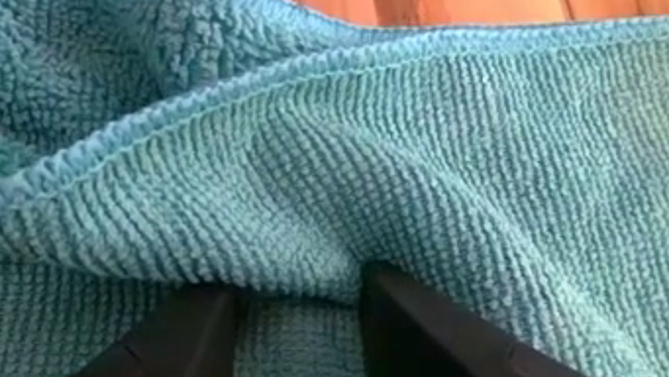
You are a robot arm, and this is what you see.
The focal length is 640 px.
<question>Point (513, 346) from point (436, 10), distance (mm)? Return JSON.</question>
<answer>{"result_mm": 81}</answer>
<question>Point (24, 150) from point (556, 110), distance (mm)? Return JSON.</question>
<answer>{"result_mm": 102}</answer>
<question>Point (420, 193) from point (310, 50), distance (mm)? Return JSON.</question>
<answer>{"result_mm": 35}</answer>
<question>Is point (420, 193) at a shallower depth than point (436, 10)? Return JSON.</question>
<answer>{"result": true}</answer>
